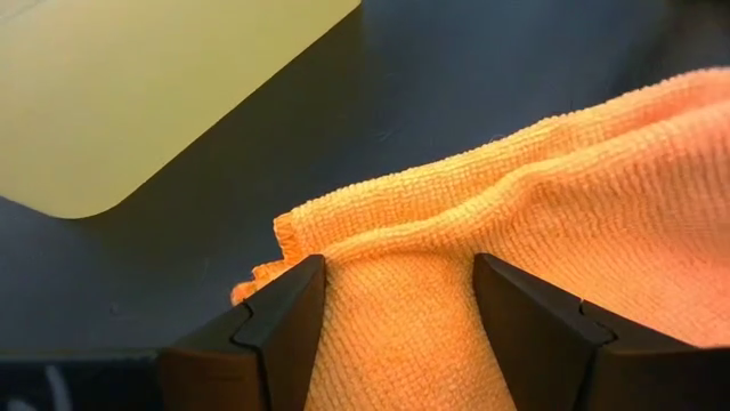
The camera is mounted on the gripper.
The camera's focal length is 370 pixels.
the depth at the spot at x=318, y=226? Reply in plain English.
About 11.2 centimetres from the camera.

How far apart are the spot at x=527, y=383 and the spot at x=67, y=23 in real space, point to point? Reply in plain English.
Roughly 23.1 centimetres.

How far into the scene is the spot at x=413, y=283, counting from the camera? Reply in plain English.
11.0 centimetres.

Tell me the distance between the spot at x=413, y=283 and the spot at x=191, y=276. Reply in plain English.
About 7.1 centimetres.

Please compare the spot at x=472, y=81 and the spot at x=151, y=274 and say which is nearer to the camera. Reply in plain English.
It's the spot at x=151, y=274.

